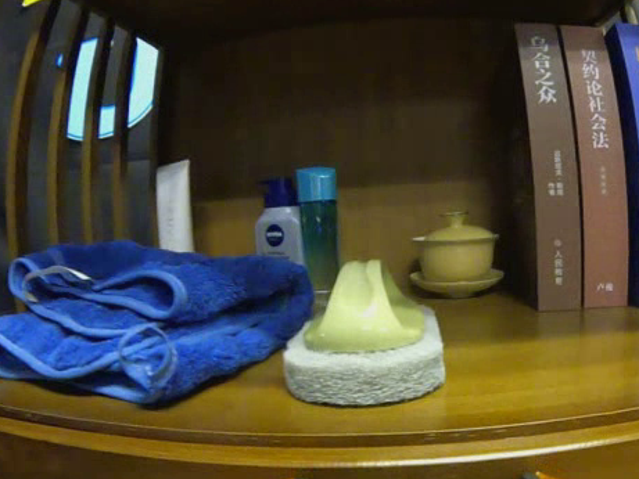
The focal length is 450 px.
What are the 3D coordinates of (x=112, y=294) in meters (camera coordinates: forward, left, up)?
(0.243, 0.121, -0.031)

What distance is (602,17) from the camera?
40.2 centimetres

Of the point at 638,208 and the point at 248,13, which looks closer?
the point at 638,208

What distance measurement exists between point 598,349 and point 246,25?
1.740 feet

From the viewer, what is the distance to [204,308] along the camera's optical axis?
23.3cm

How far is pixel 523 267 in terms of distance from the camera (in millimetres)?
359

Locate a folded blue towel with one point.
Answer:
[147,319]

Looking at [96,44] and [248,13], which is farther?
[248,13]

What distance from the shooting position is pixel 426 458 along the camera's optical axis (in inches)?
5.07

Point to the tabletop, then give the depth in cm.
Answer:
(624, 366), 17.4 cm

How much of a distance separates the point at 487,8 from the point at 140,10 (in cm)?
38.5

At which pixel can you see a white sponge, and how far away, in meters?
(362, 375), 0.173 meters

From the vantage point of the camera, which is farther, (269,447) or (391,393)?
(391,393)

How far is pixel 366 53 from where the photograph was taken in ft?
1.63

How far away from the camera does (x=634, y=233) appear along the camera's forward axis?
11.36 inches

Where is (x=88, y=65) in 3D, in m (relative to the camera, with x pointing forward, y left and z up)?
(0.376, 0.237, 0.203)

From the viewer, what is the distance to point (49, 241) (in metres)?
0.33

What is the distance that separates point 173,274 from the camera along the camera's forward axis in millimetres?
233

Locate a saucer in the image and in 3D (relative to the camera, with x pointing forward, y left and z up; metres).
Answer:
(458,287), at (0.384, -0.121, -0.047)

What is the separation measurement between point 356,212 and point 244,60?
0.875 feet

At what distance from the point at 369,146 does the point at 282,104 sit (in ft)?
0.40
